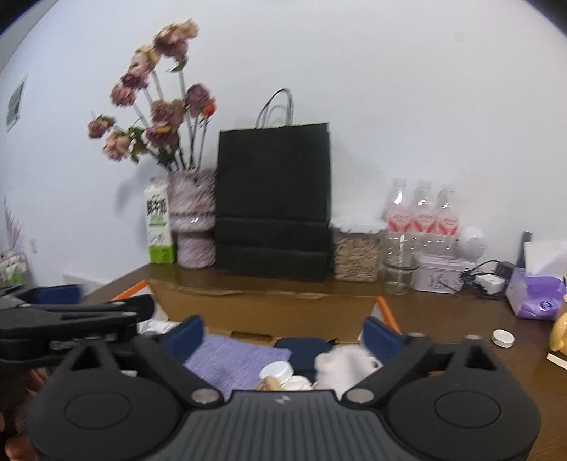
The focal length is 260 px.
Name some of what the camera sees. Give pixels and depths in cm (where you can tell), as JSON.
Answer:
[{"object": "white cap", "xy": [503, 338], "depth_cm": 28.1}, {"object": "white lid", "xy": [276, 371], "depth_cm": 21.4}, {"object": "milk carton", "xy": [160, 227], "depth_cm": 63.3}, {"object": "yellow mug", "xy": [560, 330]}, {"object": "grain jar", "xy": [356, 252], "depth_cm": 52.5}, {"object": "purple tissue pack", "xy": [535, 294]}]

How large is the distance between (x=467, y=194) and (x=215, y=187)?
0.603m

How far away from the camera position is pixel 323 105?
1.814ft

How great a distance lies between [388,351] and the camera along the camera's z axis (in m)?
0.105

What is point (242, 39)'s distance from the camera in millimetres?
535

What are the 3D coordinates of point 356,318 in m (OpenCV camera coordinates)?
(0.089, 0.077, 0.312)

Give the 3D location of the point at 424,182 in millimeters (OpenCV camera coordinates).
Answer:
(323, -170, 534)

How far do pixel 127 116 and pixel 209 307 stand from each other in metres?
0.755

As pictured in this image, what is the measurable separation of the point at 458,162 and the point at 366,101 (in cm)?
26.6

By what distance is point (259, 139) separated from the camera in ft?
1.688

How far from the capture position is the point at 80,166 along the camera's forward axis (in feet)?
2.542

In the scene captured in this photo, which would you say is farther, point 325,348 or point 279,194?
point 279,194

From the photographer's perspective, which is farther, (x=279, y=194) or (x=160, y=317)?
(x=279, y=194)

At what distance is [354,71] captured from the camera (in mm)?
508

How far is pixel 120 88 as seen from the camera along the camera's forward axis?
0.441 m

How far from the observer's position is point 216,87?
59.2 cm

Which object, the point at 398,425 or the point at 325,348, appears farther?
the point at 325,348

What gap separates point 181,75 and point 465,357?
0.850m
